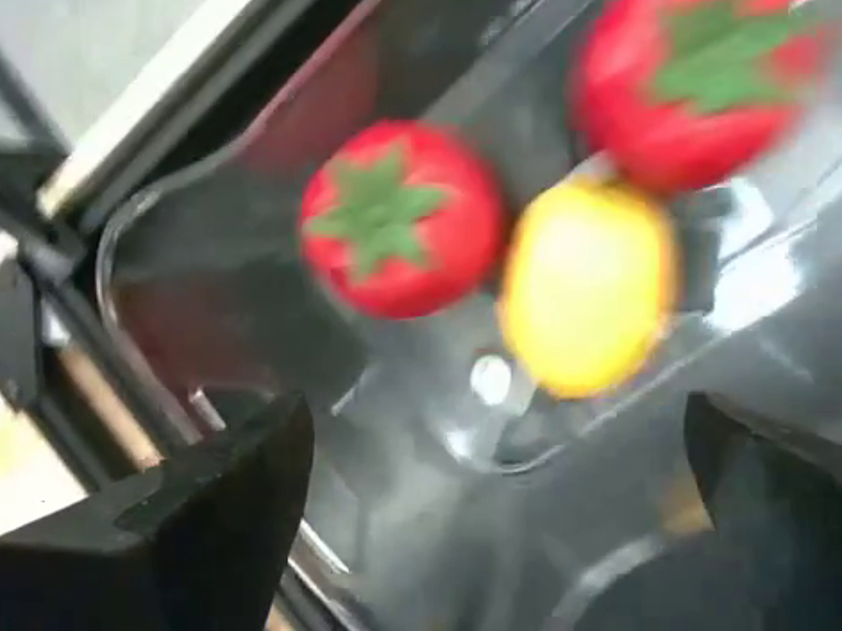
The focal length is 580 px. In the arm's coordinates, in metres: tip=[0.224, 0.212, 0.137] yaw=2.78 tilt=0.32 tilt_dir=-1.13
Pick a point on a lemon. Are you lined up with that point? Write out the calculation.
Lemon: at (590, 286)
Going straight down, the gripper lands at: (540, 341)
Offset right in the image ≈ 0.015 m
Offset up in the image ≈ 0.019 m
Image right, in the arm's axes = (cos(yaw), sin(yaw)) = (cos(2.78), sin(2.78)) = (-0.935, 0.354)
Image up, in the arm's axes = (-sin(yaw), cos(yaw)) = (-0.354, -0.935)
Move = offset right · image right + offset up · image up = 0.015 · (-0.935, 0.354) + 0.019 · (-0.354, -0.935) = (-0.021, -0.012) m
New position = tip + move = (0.224, 0.212) + (-0.021, -0.012) = (0.203, 0.200) m
Length of the move = √((-0.021)² + (-0.012)²) = 0.024 m
Lined up (within 0.02 m)? 0.024 ≥ 0.02, so no
